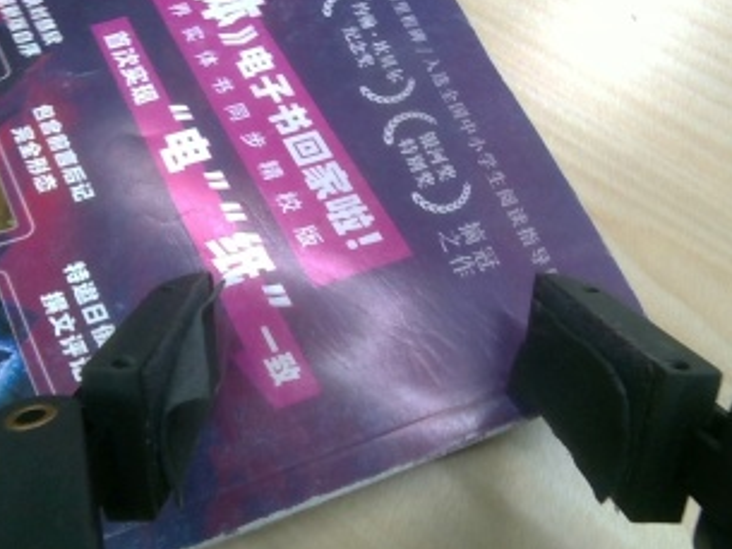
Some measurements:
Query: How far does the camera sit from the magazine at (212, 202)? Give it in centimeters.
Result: 10.0 cm
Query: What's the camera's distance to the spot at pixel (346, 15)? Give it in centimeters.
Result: 13.5 cm
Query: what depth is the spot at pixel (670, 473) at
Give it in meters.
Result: 0.067 m
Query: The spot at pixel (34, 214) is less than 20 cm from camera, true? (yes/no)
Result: yes
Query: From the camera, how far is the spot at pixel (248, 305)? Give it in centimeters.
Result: 9.3 cm
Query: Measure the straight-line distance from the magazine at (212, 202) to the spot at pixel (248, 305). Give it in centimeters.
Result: 2.3 cm
